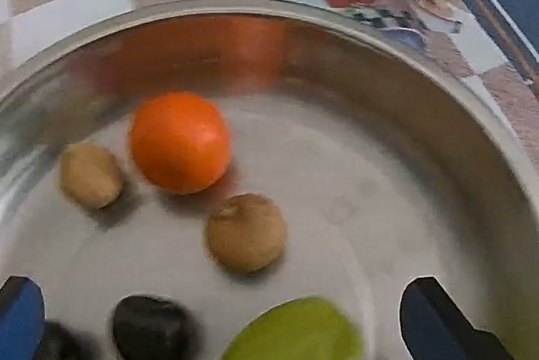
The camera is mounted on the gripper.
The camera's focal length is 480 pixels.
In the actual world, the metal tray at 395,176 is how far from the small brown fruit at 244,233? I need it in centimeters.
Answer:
~6.2 centimeters
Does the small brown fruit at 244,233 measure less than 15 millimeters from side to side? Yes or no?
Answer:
no
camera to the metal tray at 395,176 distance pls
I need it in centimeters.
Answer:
Approximately 16.7 centimeters.
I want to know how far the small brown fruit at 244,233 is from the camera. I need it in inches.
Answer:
I'd estimate 5.9 inches.
